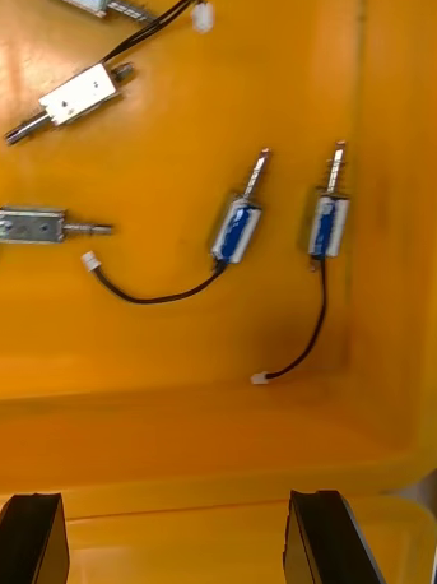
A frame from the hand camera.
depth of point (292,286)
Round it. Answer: It's roughly 25 cm from the lens.
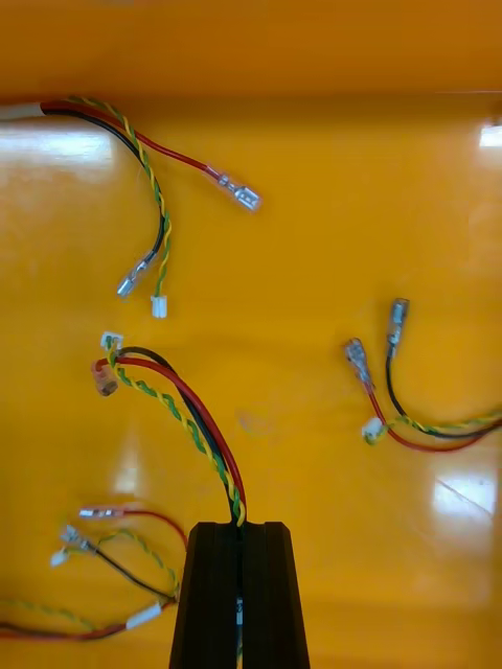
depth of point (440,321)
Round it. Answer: It's roughly 16 cm from the lens.
